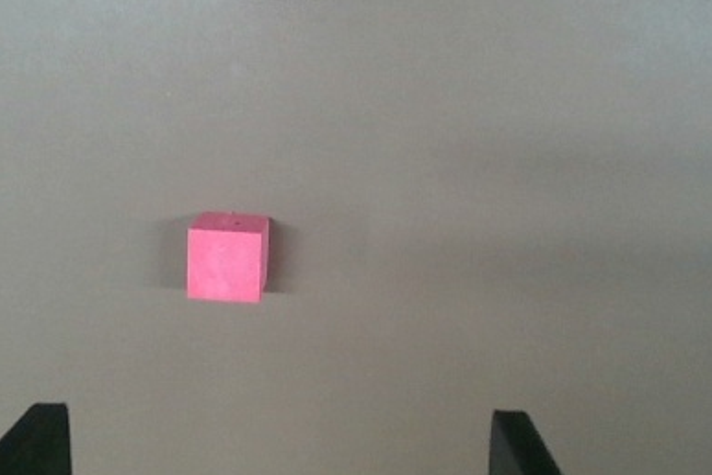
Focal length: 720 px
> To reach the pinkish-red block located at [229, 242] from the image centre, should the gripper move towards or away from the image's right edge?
Away from
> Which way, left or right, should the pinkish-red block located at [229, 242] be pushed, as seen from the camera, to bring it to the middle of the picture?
Right
